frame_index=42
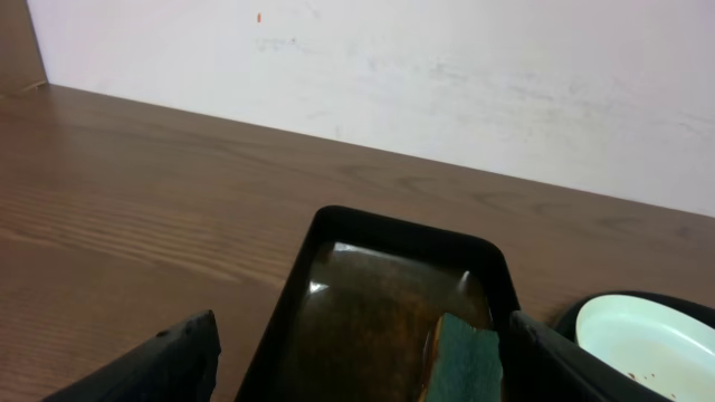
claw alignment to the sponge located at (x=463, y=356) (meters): 0.073 to the right; 0.137 down
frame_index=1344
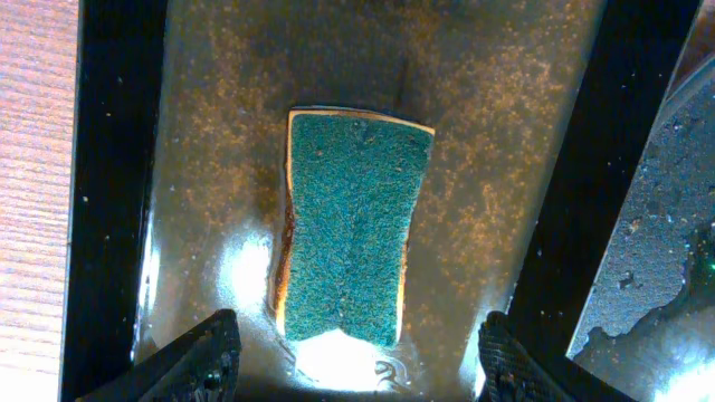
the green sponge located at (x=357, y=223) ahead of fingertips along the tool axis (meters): 0.045
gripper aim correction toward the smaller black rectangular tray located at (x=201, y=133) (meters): 0.064 to the left; 0.032 up
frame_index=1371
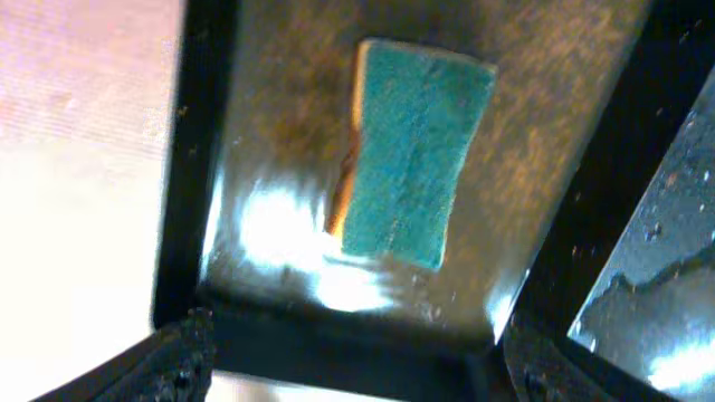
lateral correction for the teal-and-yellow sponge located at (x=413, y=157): right
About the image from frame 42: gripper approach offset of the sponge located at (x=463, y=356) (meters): 0.109
